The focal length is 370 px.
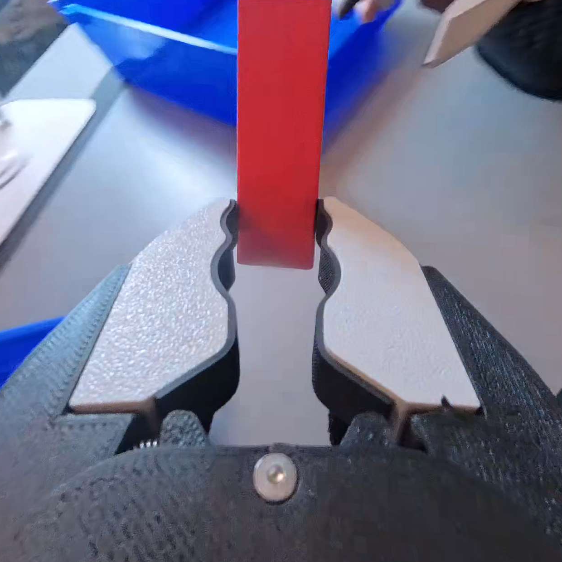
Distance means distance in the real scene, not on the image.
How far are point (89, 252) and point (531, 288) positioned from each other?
0.339m

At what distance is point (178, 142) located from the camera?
0.357 meters

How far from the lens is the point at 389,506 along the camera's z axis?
52 mm

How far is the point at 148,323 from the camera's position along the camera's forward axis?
79 millimetres

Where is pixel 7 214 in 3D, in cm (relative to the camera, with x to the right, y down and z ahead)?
(-27.7, -7.0, 36.0)

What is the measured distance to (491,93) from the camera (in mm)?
297

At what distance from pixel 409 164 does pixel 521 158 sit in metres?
0.080

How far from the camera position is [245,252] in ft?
0.450

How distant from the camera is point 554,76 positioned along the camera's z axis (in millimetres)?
270

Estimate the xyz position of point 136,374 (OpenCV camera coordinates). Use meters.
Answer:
(-0.027, 0.016, 0.070)

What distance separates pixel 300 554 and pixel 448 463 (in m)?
0.026

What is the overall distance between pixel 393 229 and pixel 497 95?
0.161m

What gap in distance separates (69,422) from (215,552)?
3.2cm

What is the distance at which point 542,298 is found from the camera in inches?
9.01

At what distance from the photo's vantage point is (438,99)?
0.307 m

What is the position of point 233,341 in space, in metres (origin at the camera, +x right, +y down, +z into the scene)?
(-0.010, 0.011, 0.078)

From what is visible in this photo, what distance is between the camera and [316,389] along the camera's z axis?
0.274ft
